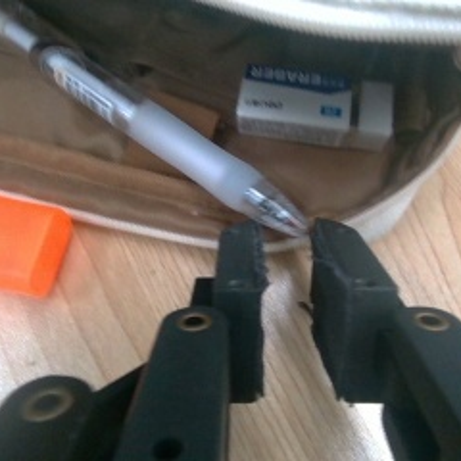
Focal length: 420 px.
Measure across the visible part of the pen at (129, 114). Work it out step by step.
Real size ≈ 1.1 cm
Edge pixels: (119, 130), (142, 97)
Size in pixels = √((142 − 119)² + (130 − 97)²) = 40 px
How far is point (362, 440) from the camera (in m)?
0.106
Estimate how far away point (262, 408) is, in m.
0.109
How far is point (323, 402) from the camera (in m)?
0.109
